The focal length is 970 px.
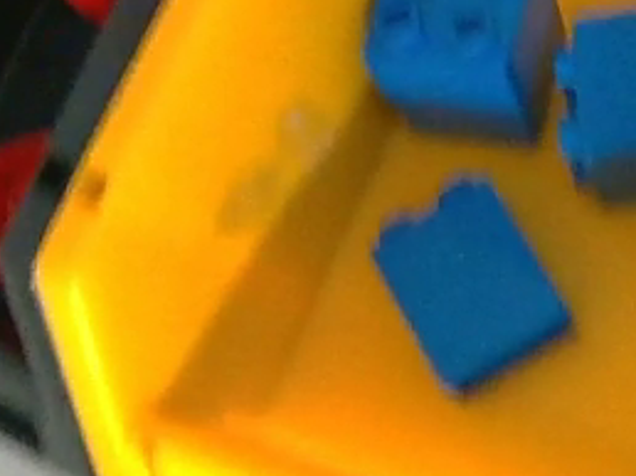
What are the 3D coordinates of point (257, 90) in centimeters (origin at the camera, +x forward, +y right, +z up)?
(19.5, -1.1, 2.8)

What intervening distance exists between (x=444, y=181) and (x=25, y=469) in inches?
5.21

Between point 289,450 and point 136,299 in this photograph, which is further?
point 289,450

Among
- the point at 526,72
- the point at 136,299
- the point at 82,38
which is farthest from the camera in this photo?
the point at 82,38

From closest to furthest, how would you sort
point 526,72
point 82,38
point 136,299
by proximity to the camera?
point 136,299, point 526,72, point 82,38

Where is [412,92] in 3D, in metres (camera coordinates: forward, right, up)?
(0.216, 0.021, 0.031)

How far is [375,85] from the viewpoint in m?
0.228

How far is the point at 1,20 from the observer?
11.69 inches

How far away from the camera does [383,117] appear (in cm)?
23.8

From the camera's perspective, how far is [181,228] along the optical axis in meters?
0.190

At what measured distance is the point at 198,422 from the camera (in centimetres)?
20.6

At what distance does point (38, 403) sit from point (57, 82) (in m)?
0.115

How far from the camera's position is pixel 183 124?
0.598 ft

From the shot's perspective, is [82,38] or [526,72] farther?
[82,38]

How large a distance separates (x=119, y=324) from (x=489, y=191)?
8.3cm

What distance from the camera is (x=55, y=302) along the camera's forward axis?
0.177 meters

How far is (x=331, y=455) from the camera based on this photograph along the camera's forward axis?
0.224m

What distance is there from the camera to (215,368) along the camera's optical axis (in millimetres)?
212

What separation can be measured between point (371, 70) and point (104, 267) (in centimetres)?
7.2

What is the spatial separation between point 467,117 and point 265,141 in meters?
0.049

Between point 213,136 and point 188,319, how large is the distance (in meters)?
0.037

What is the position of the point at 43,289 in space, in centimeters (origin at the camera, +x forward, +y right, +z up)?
(17.7, -4.6, -0.9)

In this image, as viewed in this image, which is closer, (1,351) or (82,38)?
(1,351)
